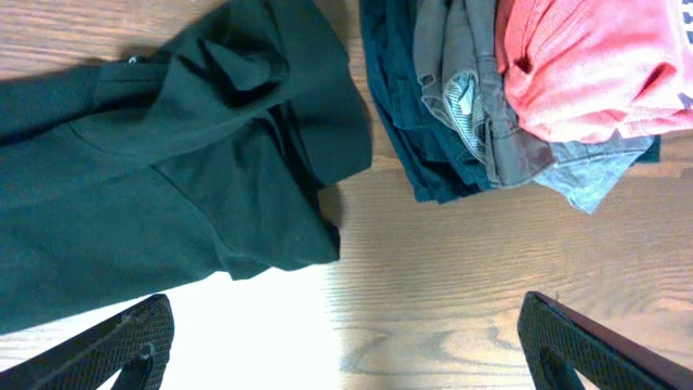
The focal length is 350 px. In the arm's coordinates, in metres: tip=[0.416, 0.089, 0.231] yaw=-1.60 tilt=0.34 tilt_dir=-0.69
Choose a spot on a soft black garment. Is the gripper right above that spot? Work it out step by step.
Soft black garment: at (174, 150)
Spot straight below the gripper: (294, 198)
Error right in the image ≈ -0.082 m
Error up in the image ≈ 0.039 m
Image right, in the arm's axes = (cos(yaw), sin(yaw)) = (cos(-1.60), sin(-1.60)) = (-0.029, -1.000)
Image up, in the arm's axes = (-sin(yaw), cos(yaw)) = (1.000, -0.029)
Move = error right × image right + error up × image up = -0.082 × (-0.029, -1.000) + 0.039 × (1.000, -0.029) = (0.041, 0.081) m
New position = tip + move = (0.416, 0.089) + (0.041, 0.081) = (0.457, 0.170) m
Length of the move = √(0.041² + 0.081²) = 0.091 m
Lined up (within 0.02 m)? 0.091 ≥ 0.02, so no
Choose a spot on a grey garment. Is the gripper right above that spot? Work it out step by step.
Grey garment: at (588, 169)
Spot straight below the gripper: (294, 198)
Error right in the image ≈ 0.245 m
Error up in the image ≈ 0.022 m
Image right, in the arm's axes = (cos(yaw), sin(yaw)) = (cos(-1.60), sin(-1.60)) = (-0.029, -1.000)
Image up, in the arm's axes = (-sin(yaw), cos(yaw)) = (1.000, -0.029)
Move = error right × image right + error up × image up = 0.245 × (-0.029, -1.000) + 0.022 × (1.000, -0.029) = (0.015, -0.246) m
New position = tip + move = (0.416, 0.089) + (0.015, -0.246) = (0.431, -0.157) m
Length of the move = √(0.015² + (-0.246)²) = 0.246 m
Lined up (within 0.02 m)? 0.246 ≥ 0.02, so no
